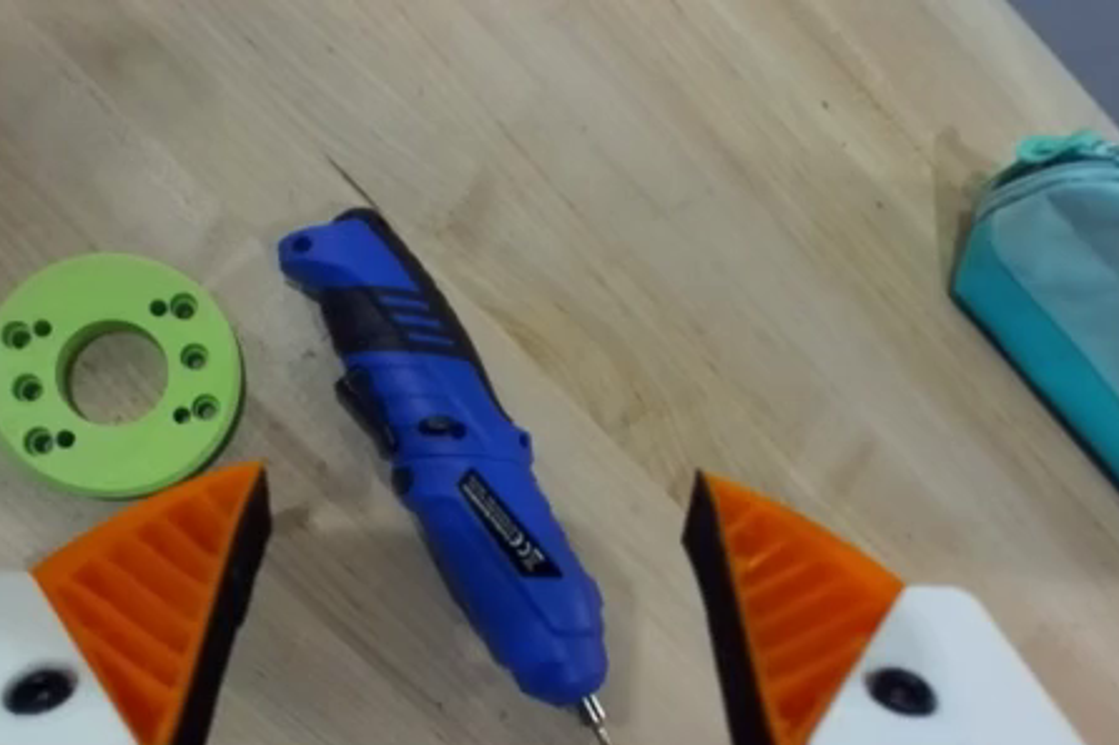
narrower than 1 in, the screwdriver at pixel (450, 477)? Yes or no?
no
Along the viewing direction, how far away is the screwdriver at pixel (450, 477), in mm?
approx. 323 mm
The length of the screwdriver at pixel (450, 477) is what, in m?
approx. 0.218 m
